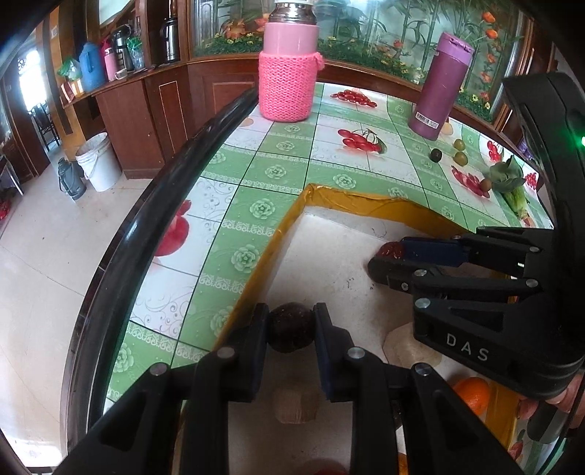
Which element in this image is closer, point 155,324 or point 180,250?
point 155,324

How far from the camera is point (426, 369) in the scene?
0.06m

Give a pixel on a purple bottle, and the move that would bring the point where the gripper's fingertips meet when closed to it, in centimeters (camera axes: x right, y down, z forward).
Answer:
(441, 88), offset (24.9, -30.3, 9.8)

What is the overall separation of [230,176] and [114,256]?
12.7cm

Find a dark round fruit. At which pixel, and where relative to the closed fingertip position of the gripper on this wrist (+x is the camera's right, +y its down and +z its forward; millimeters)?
(291, 327), offset (2, 2, -25)

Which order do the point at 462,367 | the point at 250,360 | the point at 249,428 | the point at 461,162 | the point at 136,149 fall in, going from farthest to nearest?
1. the point at 136,149
2. the point at 461,162
3. the point at 462,367
4. the point at 249,428
5. the point at 250,360

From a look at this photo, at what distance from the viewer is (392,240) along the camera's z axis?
16.5 centimetres

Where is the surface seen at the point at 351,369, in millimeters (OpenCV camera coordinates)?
(22, 41, 68)

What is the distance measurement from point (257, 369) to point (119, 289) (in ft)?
0.40

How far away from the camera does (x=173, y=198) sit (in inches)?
6.82

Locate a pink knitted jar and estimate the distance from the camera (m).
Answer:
[289, 73], 0.207 m

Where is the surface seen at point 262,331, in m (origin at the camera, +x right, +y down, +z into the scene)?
(-0.011, 0.034, 0.091)

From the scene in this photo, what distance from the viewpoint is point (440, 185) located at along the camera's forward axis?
0.755 ft

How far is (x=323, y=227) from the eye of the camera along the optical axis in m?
0.17

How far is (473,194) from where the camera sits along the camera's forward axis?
239 mm

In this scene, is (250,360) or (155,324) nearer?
(250,360)

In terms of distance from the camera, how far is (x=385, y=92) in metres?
0.80

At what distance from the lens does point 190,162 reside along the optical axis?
0.20 metres

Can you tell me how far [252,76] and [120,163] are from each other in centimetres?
105.8

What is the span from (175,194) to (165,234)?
42 mm
